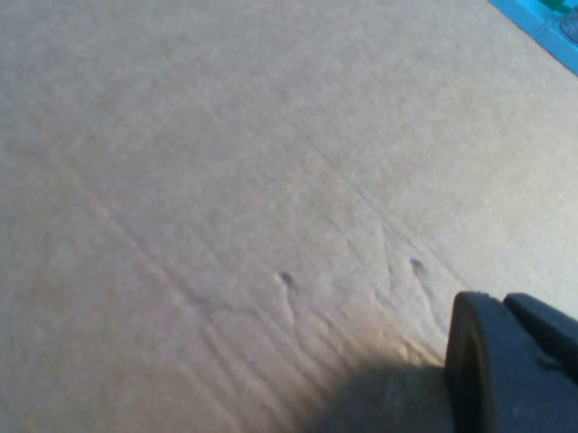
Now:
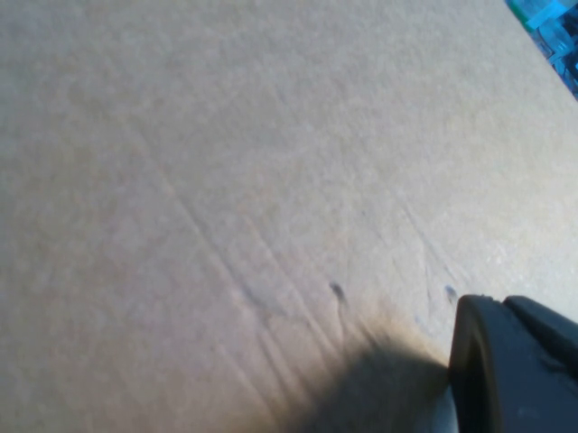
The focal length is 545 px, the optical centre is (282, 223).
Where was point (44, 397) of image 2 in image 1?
out of view
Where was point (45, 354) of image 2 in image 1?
out of view
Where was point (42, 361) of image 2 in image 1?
out of view
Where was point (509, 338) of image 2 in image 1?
on the gripper
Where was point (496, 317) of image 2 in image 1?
on the gripper
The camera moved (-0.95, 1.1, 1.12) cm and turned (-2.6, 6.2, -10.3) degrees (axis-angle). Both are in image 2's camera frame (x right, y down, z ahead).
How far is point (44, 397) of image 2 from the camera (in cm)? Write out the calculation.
Match in image 1: out of view, so can't triangulate
Depth: about 7.5 cm
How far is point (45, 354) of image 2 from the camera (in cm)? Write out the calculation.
Match in image 1: out of view, so can't triangulate
Depth: about 7.7 cm
